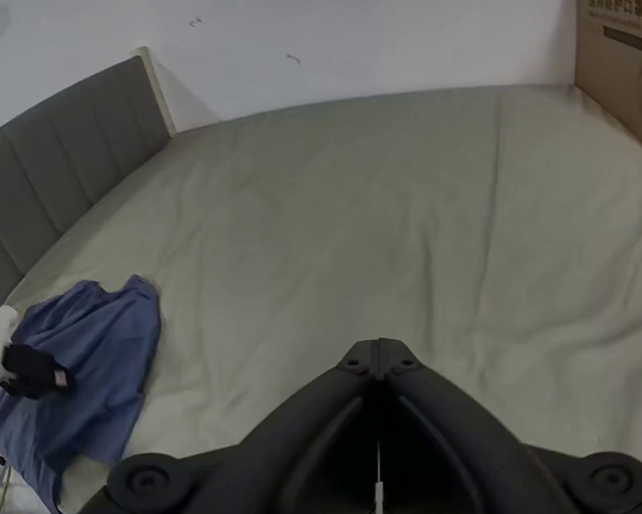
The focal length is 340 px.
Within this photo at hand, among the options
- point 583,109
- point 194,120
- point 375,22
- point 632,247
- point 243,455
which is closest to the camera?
point 243,455

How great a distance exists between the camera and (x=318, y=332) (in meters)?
0.366

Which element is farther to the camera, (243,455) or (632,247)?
(632,247)

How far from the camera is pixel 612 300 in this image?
272 mm

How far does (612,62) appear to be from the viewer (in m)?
0.509

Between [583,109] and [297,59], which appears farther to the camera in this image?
[297,59]

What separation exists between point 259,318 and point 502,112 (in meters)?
0.715

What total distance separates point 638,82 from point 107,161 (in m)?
1.491

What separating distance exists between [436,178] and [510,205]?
141 mm

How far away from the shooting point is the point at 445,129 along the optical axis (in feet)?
2.194

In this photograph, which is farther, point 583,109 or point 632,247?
point 583,109

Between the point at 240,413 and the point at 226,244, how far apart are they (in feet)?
0.957

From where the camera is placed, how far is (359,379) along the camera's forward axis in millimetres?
90

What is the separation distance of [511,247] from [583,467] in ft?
1.246

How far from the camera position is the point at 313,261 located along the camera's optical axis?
0.454 m

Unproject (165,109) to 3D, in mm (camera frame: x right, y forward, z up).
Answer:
(-648, 1181, 561)

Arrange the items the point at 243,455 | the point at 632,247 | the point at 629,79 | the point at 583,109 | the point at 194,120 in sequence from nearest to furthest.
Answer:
1. the point at 243,455
2. the point at 632,247
3. the point at 629,79
4. the point at 583,109
5. the point at 194,120

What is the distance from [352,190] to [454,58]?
0.655 meters

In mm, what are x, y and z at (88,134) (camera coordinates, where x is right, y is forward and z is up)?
(-748, 857, 341)

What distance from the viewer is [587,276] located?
0.999 ft

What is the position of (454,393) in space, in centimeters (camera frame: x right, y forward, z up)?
(3.2, 7.7, -3.6)

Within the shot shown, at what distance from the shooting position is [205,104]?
115.7cm

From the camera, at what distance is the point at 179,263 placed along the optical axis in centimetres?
53.2
